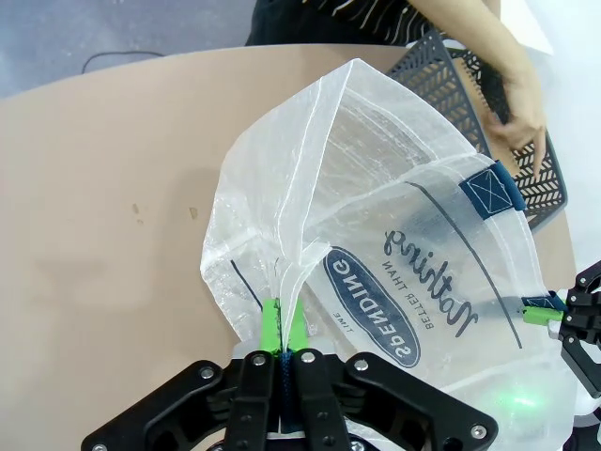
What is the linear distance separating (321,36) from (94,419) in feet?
2.044

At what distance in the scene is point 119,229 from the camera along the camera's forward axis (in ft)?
0.993

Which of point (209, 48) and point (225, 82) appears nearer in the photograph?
point (225, 82)

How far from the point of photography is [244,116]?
1.221 ft

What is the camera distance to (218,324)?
13.04 inches

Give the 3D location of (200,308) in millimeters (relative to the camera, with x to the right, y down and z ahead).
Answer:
(-108, 67, 326)

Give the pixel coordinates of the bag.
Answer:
(394, 236)

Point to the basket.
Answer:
(441, 66)

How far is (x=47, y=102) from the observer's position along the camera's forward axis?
275 millimetres

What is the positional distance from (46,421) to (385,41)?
723 mm

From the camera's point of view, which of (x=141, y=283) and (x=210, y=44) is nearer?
(x=141, y=283)

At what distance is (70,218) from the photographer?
28.2cm

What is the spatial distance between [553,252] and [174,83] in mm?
807

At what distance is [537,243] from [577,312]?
1.629ft

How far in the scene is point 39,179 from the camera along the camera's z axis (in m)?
0.269

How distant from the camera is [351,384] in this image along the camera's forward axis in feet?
0.329

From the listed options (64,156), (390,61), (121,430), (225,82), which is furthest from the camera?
(390,61)

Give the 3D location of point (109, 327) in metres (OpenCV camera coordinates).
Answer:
(-0.193, 0.083, 0.286)

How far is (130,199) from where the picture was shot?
31.0 centimetres
